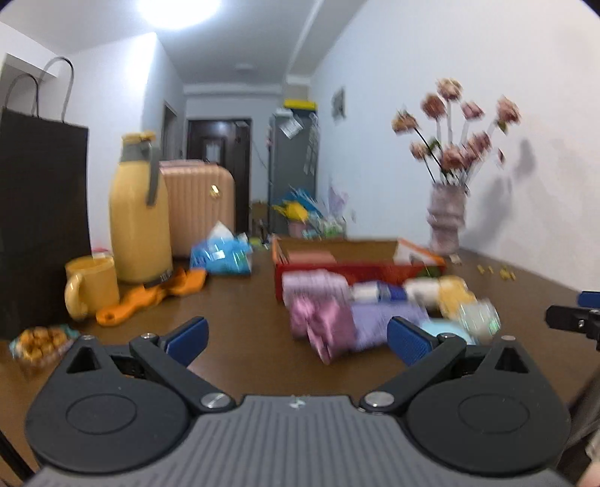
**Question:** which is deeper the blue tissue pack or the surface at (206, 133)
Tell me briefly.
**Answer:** The surface at (206, 133) is the more distant one.

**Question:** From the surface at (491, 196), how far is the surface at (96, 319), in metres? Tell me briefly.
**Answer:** Approximately 1.178 meters.

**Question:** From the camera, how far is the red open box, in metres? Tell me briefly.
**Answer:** The red open box sits about 0.476 meters away.

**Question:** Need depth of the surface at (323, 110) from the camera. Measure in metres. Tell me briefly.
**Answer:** It's roughly 2.937 meters from the lens.

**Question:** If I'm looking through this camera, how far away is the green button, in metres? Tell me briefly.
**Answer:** I don't see any green button in this image.

